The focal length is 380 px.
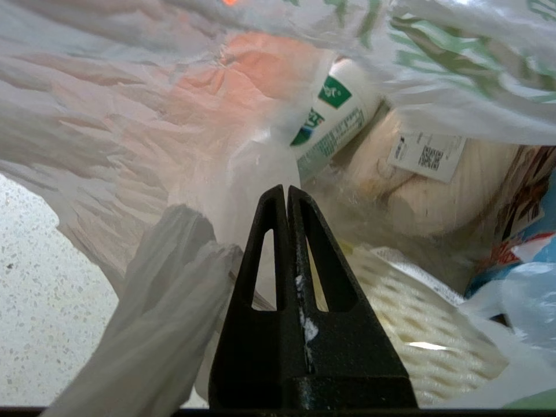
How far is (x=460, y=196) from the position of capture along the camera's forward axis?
0.243m

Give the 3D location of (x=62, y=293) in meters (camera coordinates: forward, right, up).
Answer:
(0.287, -0.172, -0.068)

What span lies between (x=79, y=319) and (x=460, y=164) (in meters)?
0.292

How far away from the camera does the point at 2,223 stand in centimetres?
30.7

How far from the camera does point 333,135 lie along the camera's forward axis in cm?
25.6

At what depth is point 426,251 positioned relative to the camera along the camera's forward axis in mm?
255

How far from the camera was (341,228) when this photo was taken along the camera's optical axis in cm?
26.1

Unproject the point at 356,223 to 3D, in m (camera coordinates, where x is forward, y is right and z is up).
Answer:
(0.260, 0.052, -0.010)

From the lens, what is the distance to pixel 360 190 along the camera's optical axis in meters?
0.260

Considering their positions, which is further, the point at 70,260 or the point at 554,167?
the point at 70,260

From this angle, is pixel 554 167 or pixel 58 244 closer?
pixel 554 167

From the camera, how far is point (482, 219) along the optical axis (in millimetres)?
247

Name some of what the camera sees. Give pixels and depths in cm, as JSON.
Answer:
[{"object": "bottle", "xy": [336, 116], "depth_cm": 25.4}]

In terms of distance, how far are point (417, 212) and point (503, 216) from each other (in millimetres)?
48

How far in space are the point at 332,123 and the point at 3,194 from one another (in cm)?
28.6

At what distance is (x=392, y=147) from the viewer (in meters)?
0.250

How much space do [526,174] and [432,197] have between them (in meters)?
0.053
